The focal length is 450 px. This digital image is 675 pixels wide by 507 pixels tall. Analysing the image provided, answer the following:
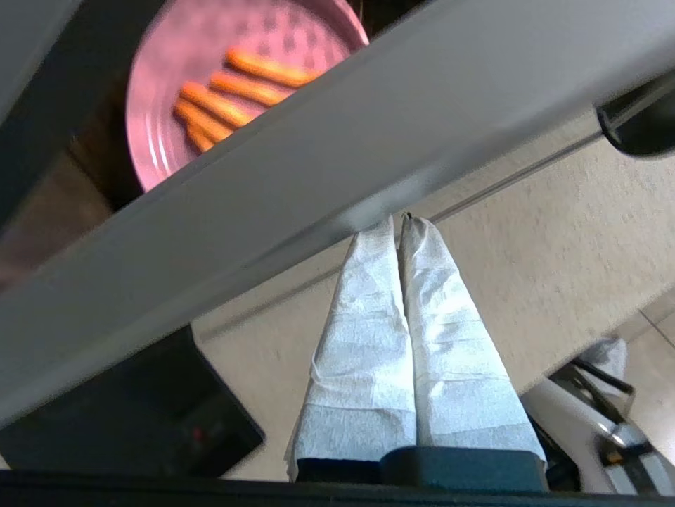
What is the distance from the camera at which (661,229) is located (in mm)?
330

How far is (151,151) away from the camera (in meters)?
0.36

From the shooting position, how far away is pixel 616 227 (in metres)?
0.34

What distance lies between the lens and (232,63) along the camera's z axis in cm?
34.7

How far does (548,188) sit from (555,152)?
0.092ft

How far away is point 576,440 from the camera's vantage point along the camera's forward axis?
0.91 meters

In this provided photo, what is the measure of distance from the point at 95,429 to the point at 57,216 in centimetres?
22.8

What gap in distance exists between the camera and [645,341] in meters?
1.03

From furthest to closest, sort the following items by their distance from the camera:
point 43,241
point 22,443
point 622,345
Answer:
point 622,345
point 22,443
point 43,241

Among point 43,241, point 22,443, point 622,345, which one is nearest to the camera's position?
point 43,241

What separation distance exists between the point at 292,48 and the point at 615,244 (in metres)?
0.29

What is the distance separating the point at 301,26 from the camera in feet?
1.08

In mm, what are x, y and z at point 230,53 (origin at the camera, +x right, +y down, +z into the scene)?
(-81, -151, 343)

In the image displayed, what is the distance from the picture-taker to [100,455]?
1.506 ft

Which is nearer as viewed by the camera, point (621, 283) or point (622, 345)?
point (621, 283)

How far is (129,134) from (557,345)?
37.8 centimetres

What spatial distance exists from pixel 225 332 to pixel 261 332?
0.117 feet

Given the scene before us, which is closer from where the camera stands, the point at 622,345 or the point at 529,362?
the point at 529,362

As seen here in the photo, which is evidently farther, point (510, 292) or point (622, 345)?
point (622, 345)

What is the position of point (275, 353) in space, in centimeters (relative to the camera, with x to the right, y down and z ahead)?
(-5.3, 8.6, 39.0)

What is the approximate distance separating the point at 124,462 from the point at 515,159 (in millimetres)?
463

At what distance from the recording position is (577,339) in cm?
35.7

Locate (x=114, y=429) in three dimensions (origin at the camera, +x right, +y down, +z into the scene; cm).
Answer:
(-22.0, 17.3, 44.8)
